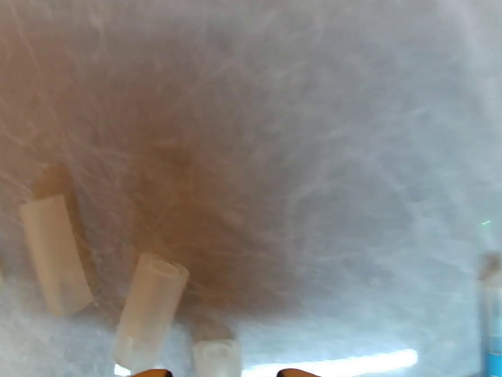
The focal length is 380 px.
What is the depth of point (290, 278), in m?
0.118
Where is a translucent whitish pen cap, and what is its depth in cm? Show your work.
Location: (158, 282)
Edge pixels: (124, 307), (171, 322)
Apparent span = √((171 − 124)² + (322 − 307)²) = 49 px
Physical span ≈ 1.6 cm
Distance from the camera = focal length × physical span / apparent span = 380 × 1.6 / 49 = 12.4 cm
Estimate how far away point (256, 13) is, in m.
0.109
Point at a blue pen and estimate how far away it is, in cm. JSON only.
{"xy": [496, 288], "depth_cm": 12.0}
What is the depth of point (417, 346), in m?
0.122
